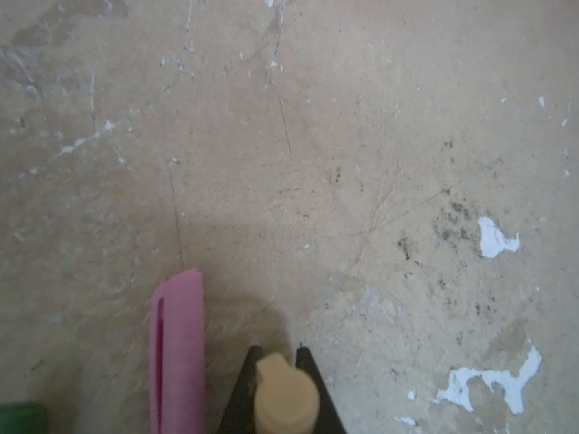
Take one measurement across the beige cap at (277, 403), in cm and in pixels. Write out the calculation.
Actual size ≈ 1.5 cm
Opposite edges: (254, 402), (318, 405)
Apparent size = sqrt((318 - 254)^2 + (405 - 402)^2) = 64 px
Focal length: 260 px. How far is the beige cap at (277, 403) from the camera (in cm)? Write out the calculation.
Distance = focal length * actual size / apparent size = 260 * 1.5 / 64 = 6.1 cm
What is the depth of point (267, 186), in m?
0.11
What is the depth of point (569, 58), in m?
0.20
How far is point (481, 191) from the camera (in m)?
0.15
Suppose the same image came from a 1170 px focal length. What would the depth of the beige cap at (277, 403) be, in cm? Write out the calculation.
Distance = focal length * actual size / apparent size = 1170 * 1.5 / 64 = 27.4 cm
